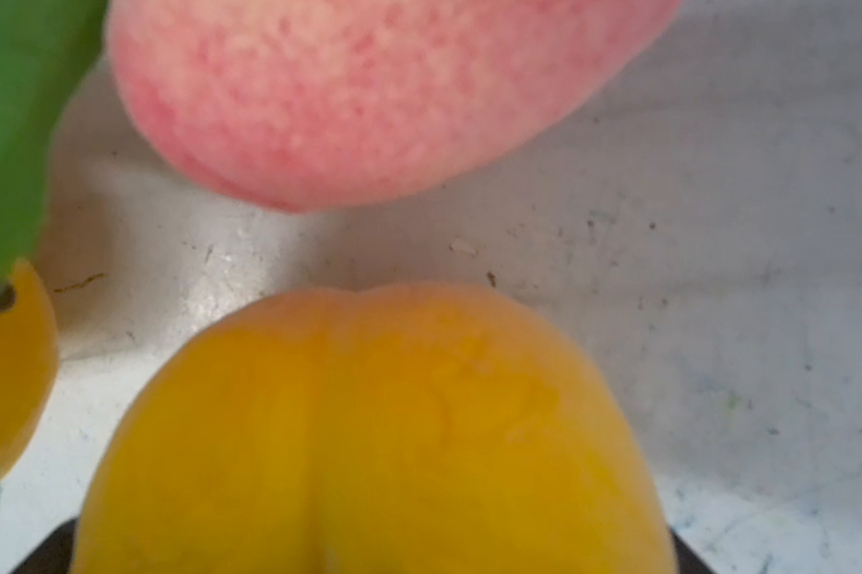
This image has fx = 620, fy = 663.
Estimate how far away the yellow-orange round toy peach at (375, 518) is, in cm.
7.0
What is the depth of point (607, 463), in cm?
6.8
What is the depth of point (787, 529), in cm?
11.5
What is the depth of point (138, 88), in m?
0.060
